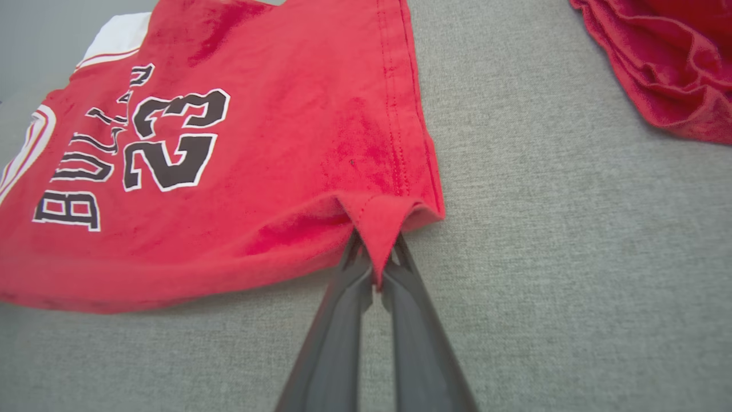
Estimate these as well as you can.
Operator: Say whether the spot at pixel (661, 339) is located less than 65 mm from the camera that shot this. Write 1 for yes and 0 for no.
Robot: 0
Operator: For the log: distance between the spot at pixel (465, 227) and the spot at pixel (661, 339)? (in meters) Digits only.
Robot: 0.084
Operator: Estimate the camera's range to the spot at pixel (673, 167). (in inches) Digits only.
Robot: 4.9
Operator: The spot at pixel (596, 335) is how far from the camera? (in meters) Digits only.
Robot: 0.107
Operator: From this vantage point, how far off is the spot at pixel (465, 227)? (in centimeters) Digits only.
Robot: 13.4
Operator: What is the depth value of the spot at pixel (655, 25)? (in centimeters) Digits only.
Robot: 13.7
